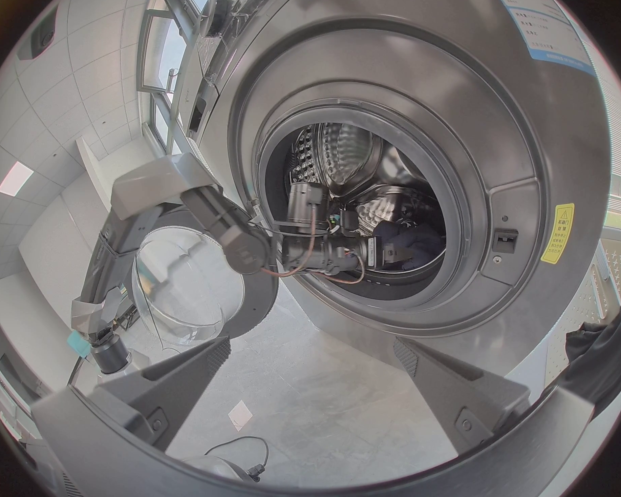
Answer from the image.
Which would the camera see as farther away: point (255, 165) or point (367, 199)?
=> point (367, 199)
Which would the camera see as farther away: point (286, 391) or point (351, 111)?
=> point (286, 391)
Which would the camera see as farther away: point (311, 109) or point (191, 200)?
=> point (191, 200)
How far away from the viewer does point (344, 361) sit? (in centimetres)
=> 51.4
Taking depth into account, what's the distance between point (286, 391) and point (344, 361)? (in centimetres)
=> 22.3
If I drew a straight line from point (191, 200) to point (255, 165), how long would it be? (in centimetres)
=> 11.7
